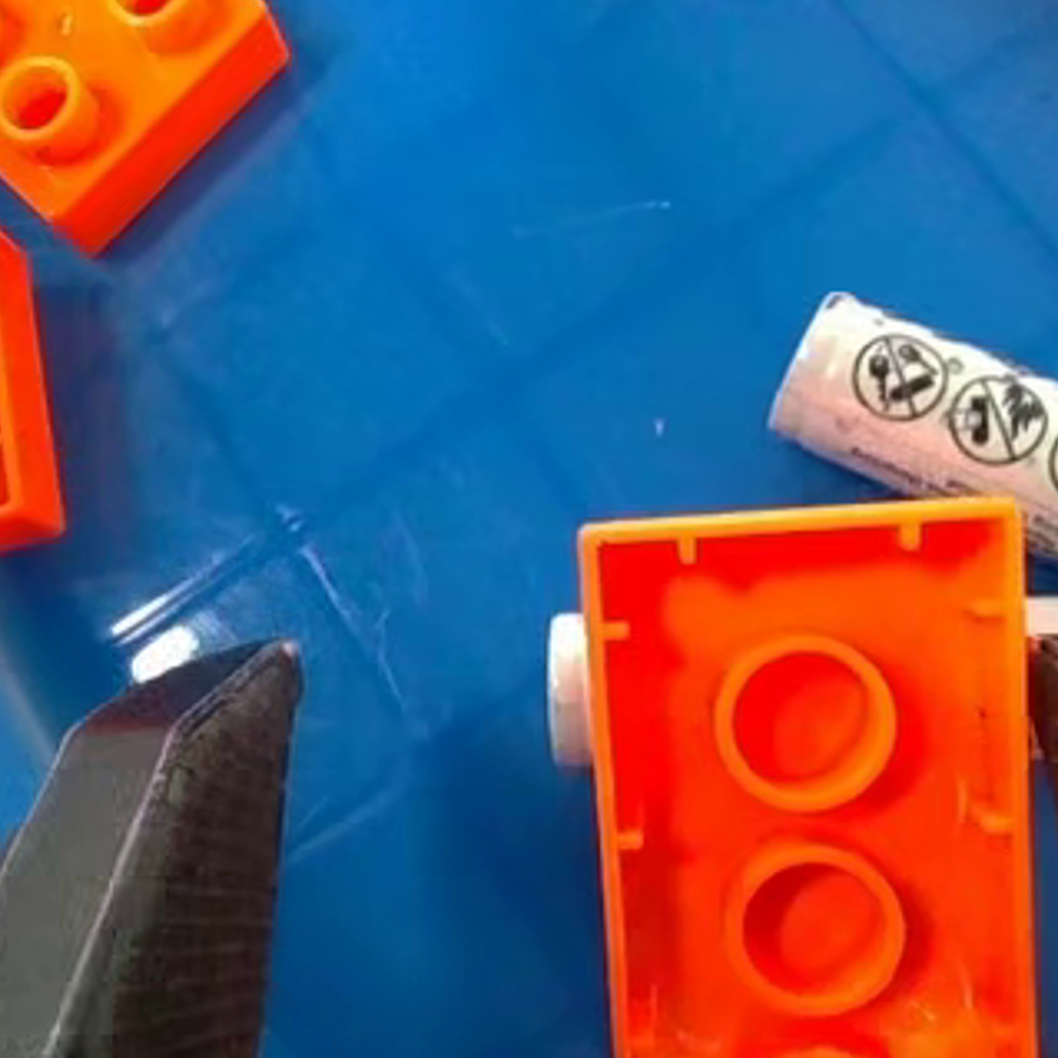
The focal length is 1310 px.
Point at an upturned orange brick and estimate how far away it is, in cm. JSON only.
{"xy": [824, 890], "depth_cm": 9.6}
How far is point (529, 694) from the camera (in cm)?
12.8
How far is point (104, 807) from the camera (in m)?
0.07
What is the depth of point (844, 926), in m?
0.10
